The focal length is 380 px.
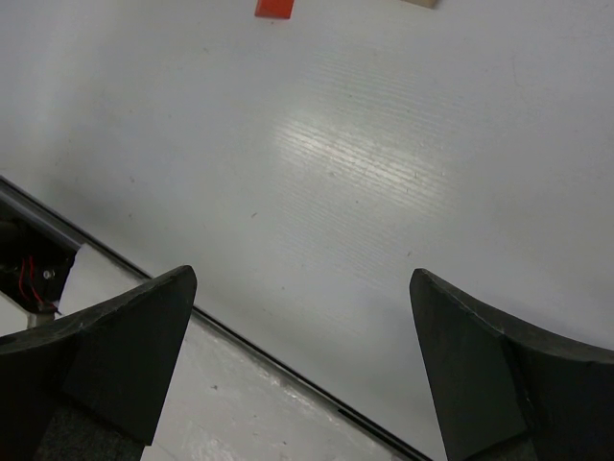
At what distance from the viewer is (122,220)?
16.40 inches

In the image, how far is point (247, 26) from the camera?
1.171 feet

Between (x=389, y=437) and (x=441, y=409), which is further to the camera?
(x=389, y=437)

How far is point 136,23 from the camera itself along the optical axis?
41.5 centimetres

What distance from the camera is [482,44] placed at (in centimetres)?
27.4

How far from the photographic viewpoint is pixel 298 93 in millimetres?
333

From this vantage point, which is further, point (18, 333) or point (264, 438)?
point (264, 438)

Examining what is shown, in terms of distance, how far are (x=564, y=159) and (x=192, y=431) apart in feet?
1.305

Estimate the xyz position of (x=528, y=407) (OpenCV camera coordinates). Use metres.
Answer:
(0.038, 0.032, 0.067)

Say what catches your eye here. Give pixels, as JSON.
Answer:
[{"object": "red block", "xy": [274, 7]}, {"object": "tan bar", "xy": [419, 3]}]

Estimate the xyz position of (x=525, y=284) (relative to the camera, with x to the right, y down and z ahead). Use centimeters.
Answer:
(14.6, 4.0, 26.0)

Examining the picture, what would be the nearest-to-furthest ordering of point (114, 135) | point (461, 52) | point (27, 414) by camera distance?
point (27, 414) → point (461, 52) → point (114, 135)

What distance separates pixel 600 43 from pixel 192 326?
15.68 inches

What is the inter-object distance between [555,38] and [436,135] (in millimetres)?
99

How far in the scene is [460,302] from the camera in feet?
0.342

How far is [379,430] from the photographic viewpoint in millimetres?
300

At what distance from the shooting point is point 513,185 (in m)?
0.264

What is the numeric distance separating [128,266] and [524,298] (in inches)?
15.15
